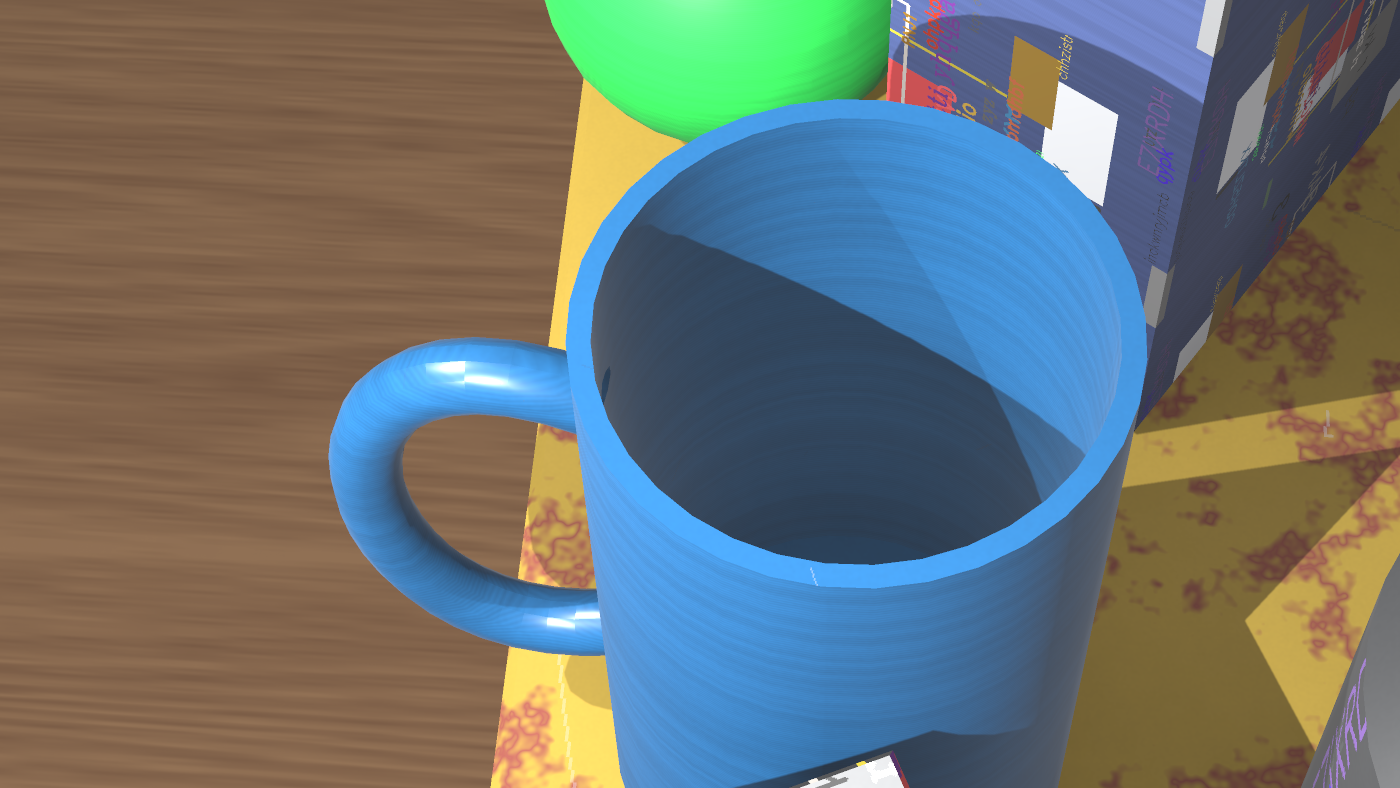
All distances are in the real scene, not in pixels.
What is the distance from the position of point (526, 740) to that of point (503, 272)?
886 millimetres

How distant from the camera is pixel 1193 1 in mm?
359

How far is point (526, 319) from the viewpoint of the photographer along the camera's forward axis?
128.5 cm

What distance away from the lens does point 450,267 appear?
130.2 centimetres

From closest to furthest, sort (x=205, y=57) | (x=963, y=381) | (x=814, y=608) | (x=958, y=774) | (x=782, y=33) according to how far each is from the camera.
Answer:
(x=814, y=608) → (x=958, y=774) → (x=963, y=381) → (x=782, y=33) → (x=205, y=57)

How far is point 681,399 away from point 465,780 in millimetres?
804

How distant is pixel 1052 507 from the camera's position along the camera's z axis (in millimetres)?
313

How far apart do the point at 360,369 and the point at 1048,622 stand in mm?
960

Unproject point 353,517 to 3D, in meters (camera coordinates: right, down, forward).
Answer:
(-0.048, 0.017, 0.375)

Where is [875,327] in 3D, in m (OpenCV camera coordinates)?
(0.025, -0.009, 0.383)

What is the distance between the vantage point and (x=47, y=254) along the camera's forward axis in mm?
1312

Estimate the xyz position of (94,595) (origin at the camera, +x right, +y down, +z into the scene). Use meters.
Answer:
(-0.270, 0.090, 1.215)

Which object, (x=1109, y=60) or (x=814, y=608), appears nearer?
(x=814, y=608)

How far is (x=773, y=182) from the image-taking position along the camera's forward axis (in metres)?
0.35

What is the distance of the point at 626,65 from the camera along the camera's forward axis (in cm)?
44.4

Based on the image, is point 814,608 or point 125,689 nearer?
point 814,608

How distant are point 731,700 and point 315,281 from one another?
3.216 ft

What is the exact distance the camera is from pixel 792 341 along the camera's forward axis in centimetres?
38.6

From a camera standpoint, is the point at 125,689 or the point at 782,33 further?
the point at 125,689

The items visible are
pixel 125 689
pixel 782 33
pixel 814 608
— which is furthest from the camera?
pixel 125 689

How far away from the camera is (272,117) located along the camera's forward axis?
1352 millimetres

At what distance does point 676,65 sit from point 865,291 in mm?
79
